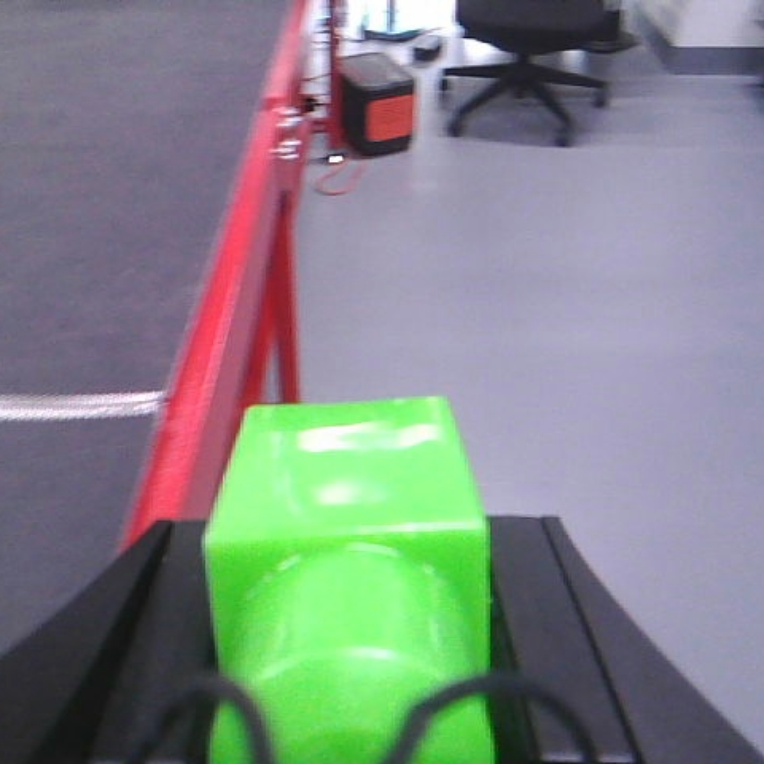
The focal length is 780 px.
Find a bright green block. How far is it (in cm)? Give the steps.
Pixel: (349, 532)
Opposite edges: (210, 590), (487, 576)
Size in pixels = sqrt((487 - 210)^2 + (590 - 576)^2) = 277 px
Actual size ≈ 3.3 cm
Depth = focal length * actual size / size in pixels = 780 * 3.3 / 277 = 9.3 cm
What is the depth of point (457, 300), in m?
1.979
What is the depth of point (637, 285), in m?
2.020
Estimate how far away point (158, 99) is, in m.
1.083
